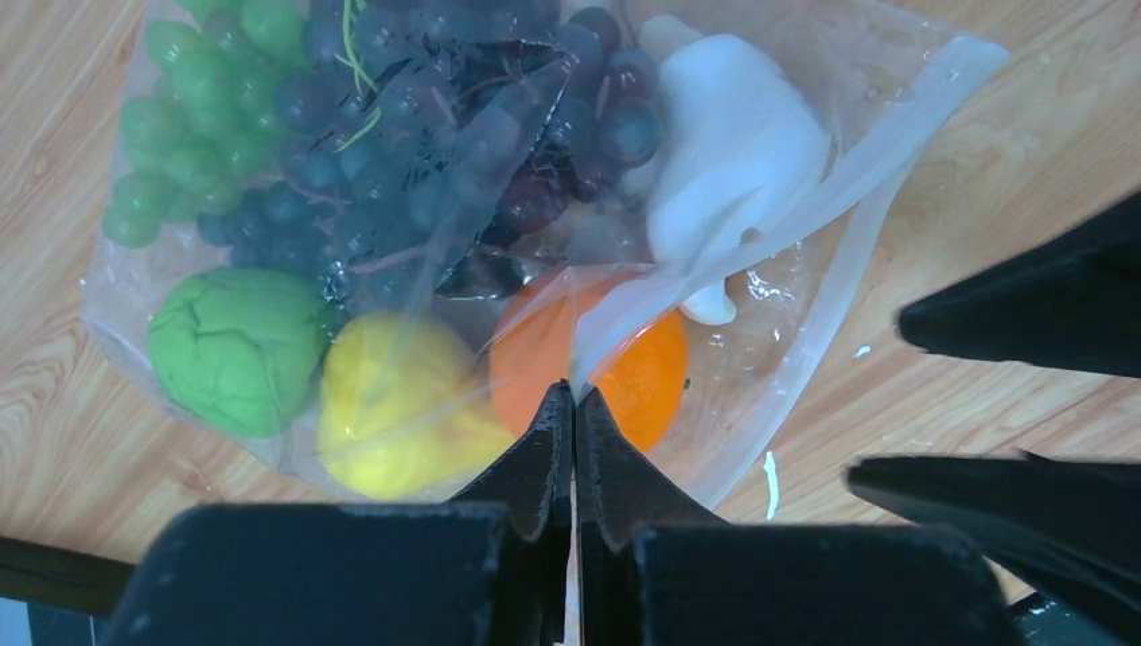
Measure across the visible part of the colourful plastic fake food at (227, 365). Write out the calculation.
Physical size ≈ 5.7 cm
Opposite edges: (209, 422), (259, 270)
Size in the image = √((259 - 209)² + (422 - 270)²) = 160 px
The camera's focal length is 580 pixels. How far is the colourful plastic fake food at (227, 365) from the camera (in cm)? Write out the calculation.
Depth = focal length · physical size / size in the image = 580 · 5.7 / 160 = 20.7 cm
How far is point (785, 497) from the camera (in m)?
0.260
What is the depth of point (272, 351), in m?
0.202
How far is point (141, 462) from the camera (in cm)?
30.3
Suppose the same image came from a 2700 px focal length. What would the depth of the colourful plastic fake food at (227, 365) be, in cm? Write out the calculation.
Depth = focal length · physical size / size in the image = 2700 · 5.7 / 160 = 96.2 cm
